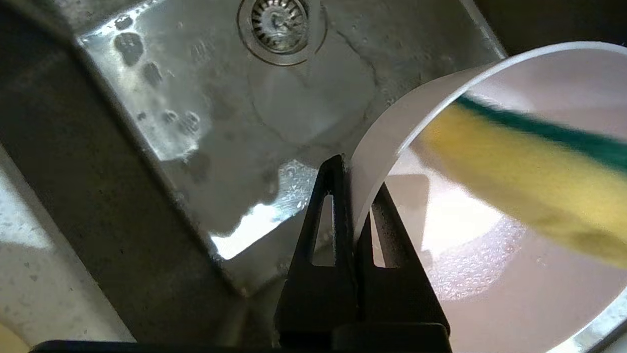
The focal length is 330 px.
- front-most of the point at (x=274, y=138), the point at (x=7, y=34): point at (x=7, y=34)
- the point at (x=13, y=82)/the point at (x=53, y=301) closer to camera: point at (x=53, y=301)
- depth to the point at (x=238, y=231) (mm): 405
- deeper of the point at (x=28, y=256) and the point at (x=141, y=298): point at (x=141, y=298)
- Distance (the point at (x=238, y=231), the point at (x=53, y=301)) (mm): 232
